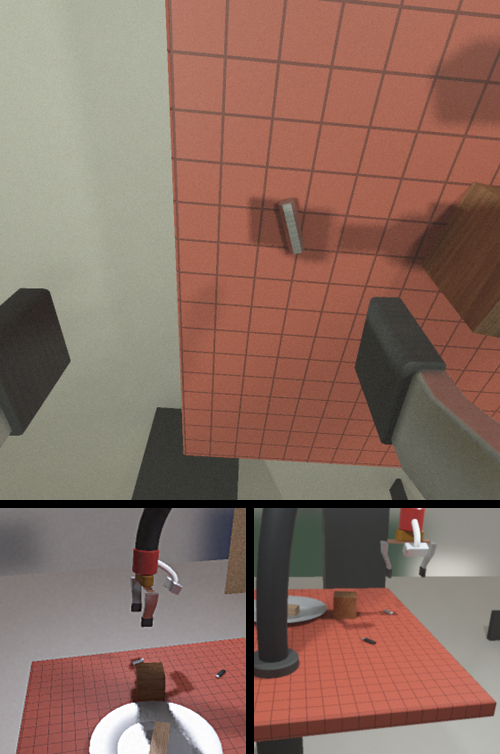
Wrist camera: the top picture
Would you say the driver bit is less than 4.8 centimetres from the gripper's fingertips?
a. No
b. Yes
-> a
